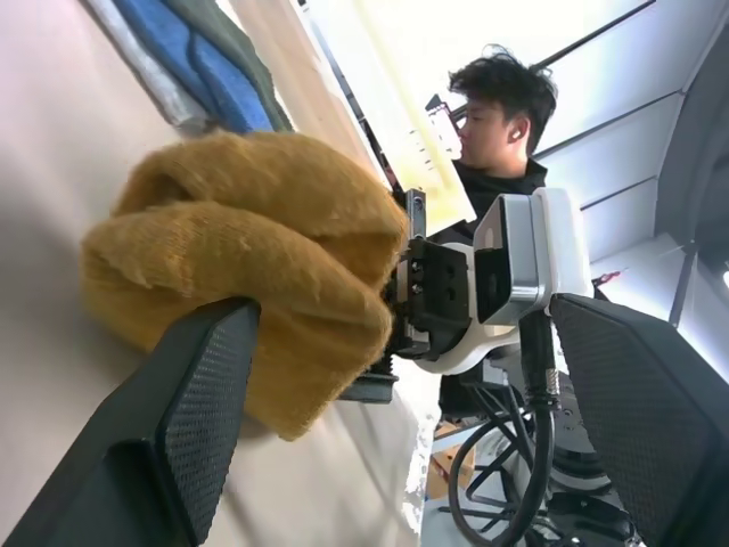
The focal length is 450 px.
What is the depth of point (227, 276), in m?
0.10
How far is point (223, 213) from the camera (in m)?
0.10
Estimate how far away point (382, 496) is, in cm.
25.3
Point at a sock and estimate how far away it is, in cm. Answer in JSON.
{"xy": [245, 239], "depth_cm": 9.9}
